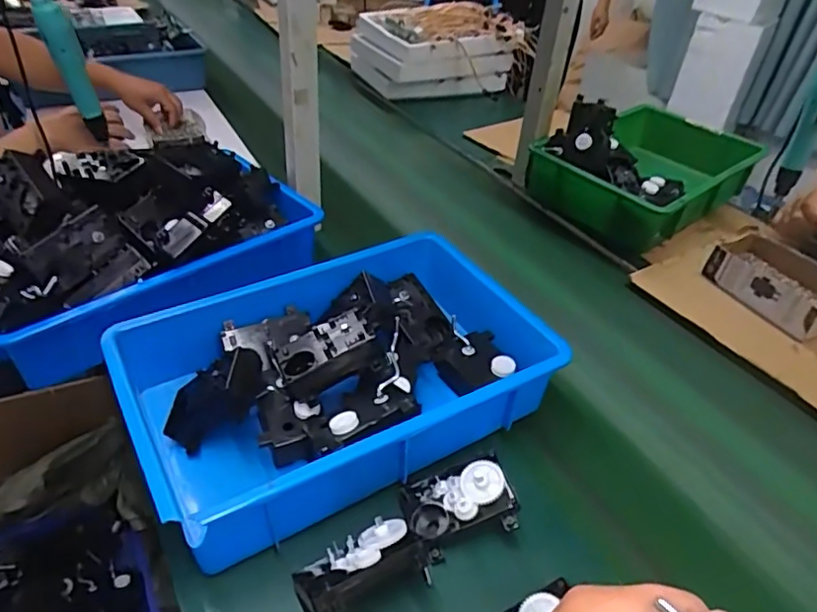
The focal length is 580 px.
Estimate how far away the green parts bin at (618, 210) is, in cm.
106.1
